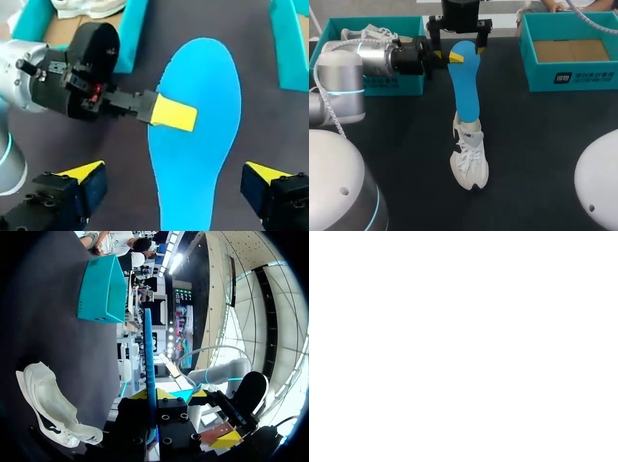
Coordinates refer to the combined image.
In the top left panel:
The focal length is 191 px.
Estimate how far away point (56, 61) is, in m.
0.17
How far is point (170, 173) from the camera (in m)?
0.17
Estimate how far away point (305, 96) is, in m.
0.47
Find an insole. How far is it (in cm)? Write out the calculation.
Location: (194, 145)
Edge pixels: (148, 132), (229, 152)
Size in the image = sqrt((229 - 148)^2 + (152 - 132)^2) = 83 px
True size ≈ 8.0 cm
Distance = focal length * true size / size in the image = 191 * 8.0 / 83 = 18.4 cm
